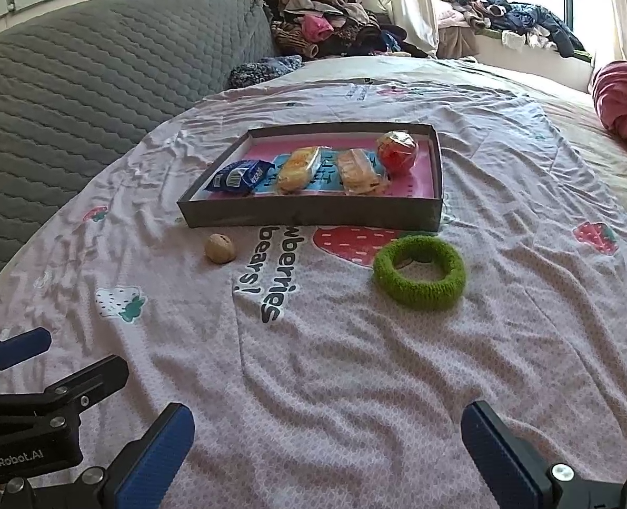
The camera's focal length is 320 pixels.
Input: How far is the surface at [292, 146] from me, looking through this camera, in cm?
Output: 51.2 cm.
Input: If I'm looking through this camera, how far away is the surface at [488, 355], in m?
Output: 0.186 m.
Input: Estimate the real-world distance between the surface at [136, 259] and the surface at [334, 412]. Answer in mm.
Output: 308 mm.
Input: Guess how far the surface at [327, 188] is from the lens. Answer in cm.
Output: 39.2 cm.
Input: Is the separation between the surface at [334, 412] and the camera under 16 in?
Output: Yep.
